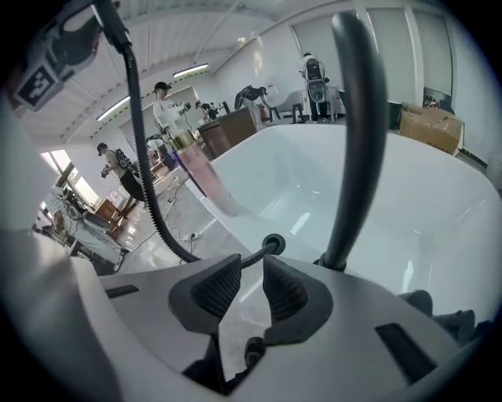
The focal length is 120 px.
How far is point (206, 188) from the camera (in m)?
0.251
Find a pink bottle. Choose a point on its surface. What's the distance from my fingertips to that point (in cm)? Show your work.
Where the fingertips would meet: pixel (243, 254), depth: about 10.7 cm
Pink bottle: pixel (192, 157), depth: about 20.0 cm
Forward = object depth - fingertip depth = 20.0 - 10.7 = 9.3 cm
Right of the fingertips: about -10.0 cm
Down from the fingertips: about -12.8 cm
Straight-line distance = sqrt(forward^2 + right^2 + down^2) = sqrt(9.3^2 + (-10.0)^2 + (-12.8)^2) = 18.7 cm
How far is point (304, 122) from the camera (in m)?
1.277
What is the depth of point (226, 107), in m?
1.474
